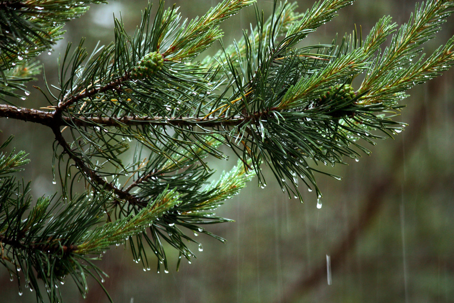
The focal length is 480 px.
Report the point-to-point distance between the brown branch @ [92, 172] and the young green pine cone @ [338, 97]. Round it. -> 23cm
checking depth order, the brown branch @ [92, 172] or the young green pine cone @ [338, 97] nearer the camera? -> the young green pine cone
